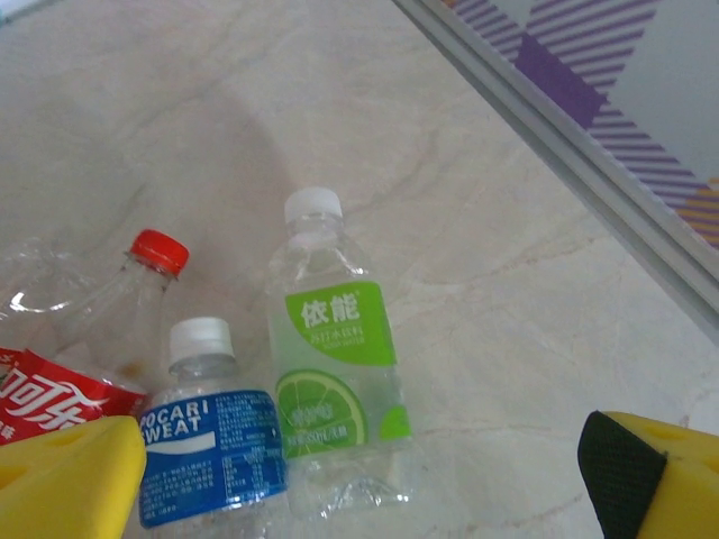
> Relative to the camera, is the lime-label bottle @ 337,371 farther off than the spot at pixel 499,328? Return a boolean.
False
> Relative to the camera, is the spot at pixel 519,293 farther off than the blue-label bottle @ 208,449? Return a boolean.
True
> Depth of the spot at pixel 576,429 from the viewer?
22.4 cm
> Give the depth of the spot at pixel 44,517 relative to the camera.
6.5 cm
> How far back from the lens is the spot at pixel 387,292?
26.3 cm
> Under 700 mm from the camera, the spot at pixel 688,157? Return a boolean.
True
